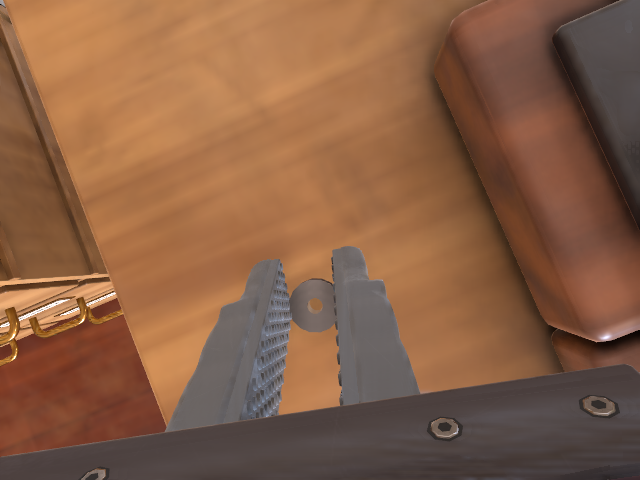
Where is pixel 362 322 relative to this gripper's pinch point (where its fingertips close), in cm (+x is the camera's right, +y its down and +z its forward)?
(1.4, 0.4, -6.6)

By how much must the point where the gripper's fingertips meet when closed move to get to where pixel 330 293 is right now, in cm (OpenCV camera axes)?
(0.7, 0.4, -0.2)

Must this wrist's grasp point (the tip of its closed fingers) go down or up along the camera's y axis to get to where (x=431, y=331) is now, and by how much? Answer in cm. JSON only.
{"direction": "down", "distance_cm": 2.8}

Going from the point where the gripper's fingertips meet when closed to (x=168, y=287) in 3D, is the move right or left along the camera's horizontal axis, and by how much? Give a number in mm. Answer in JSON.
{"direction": "left", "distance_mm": 73}

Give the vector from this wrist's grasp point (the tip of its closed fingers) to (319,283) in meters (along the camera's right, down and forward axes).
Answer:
(0.003, 0.001, -0.002)

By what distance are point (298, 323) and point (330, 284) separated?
0.02m

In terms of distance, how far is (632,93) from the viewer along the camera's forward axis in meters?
0.17

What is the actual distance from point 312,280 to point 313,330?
0.02m

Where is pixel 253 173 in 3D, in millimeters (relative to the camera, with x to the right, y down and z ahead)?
(-34, -34, 238)

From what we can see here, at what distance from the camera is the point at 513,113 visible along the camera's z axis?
0.18 metres

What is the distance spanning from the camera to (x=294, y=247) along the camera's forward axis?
23.5cm

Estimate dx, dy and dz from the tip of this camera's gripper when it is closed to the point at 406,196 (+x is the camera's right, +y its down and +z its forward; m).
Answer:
(0.046, -0.038, 0.047)

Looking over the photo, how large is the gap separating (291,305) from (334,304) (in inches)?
0.66

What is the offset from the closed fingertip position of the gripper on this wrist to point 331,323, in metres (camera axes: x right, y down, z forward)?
(0.008, 0.016, -0.003)

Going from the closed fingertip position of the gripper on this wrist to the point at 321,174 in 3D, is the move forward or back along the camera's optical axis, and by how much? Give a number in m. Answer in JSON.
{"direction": "forward", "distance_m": 0.050}

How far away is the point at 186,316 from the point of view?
0.24 m

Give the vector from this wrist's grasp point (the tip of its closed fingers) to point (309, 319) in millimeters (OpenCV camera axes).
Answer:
(-1, 14, -2)

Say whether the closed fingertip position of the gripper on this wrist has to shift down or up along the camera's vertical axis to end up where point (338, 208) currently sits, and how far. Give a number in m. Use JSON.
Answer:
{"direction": "up", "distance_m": 0.032}

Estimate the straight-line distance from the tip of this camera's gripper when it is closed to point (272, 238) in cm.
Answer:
5.8

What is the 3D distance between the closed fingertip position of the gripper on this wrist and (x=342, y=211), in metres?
0.06
